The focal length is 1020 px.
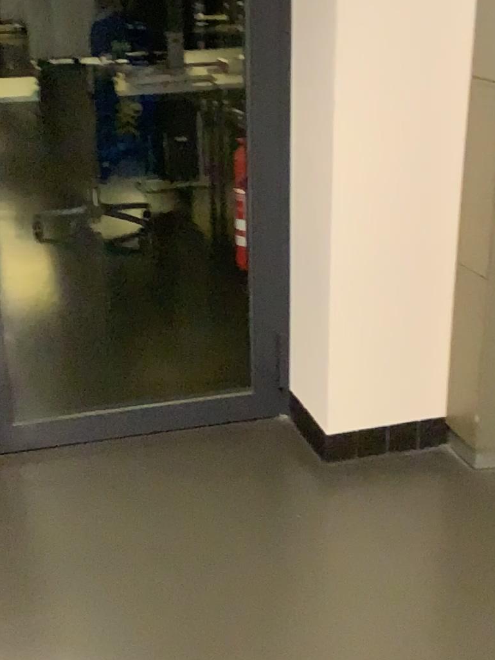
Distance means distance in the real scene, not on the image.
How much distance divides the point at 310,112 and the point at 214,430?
3.26ft

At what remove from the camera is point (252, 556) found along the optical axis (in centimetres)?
249

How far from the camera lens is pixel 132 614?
2.28m

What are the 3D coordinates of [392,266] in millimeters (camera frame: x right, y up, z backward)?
(401, 175, -2839)

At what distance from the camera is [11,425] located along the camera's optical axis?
303 centimetres

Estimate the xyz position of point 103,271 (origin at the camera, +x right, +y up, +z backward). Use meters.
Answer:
(-0.63, 0.26, -4.43)

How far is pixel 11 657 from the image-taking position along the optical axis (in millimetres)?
2142

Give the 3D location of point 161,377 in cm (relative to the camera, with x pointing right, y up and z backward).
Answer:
(-29, -16, -345)

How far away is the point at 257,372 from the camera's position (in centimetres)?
326

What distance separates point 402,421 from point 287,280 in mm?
541

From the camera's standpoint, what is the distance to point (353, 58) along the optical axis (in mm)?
2586

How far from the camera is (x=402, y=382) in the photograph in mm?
2996

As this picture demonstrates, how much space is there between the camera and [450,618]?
2251 millimetres

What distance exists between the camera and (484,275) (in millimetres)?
2728
